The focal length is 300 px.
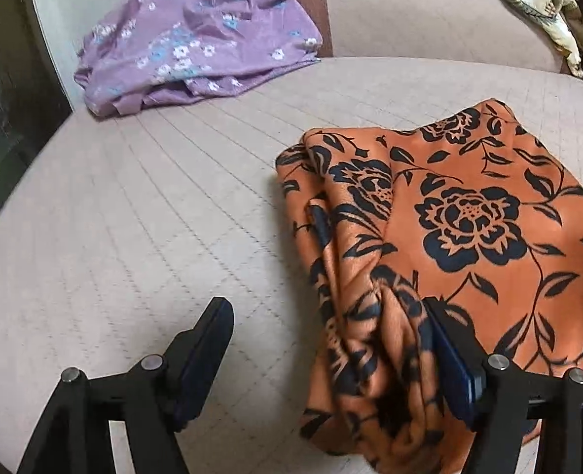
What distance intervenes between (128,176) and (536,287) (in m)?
0.399

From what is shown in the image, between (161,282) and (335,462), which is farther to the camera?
(161,282)

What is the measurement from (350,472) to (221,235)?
194 mm

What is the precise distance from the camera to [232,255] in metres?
0.228

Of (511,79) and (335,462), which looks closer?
(335,462)

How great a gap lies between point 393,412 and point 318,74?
0.490 meters

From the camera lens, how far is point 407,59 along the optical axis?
49.3cm

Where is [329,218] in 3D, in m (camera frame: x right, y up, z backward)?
(0.020, 0.010, -0.156)

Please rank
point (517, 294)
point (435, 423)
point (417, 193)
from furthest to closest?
point (417, 193)
point (517, 294)
point (435, 423)

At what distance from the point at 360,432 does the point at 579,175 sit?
38.4 centimetres

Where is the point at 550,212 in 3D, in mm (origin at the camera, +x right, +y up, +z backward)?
(168, 14, -143)

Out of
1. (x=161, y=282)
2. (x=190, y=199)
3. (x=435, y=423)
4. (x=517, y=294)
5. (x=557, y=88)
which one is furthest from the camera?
(x=557, y=88)

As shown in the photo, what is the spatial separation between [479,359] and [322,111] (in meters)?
0.350

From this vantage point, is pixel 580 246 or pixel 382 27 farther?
pixel 382 27

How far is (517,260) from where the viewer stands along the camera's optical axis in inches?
5.21

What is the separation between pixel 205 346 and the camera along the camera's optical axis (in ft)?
0.290

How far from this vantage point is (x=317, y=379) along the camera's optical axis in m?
0.113

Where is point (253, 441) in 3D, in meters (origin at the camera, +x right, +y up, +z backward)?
(-0.024, -0.114, -0.141)

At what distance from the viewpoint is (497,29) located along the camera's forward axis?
0.436m

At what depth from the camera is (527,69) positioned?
46.0 cm

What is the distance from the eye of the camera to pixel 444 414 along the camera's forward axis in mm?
76

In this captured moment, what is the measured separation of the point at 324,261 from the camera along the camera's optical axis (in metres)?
0.140

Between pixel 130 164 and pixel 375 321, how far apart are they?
0.358 metres
